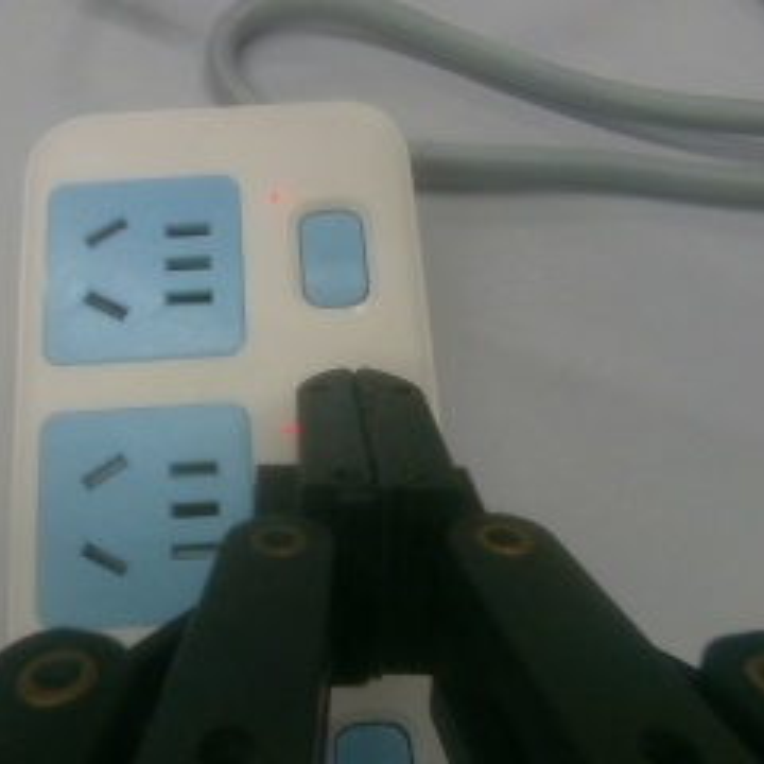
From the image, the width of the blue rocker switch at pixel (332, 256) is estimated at 0.4 inches.
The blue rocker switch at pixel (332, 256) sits 4.7 inches from the camera.
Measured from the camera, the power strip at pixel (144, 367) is 4.5 inches away.
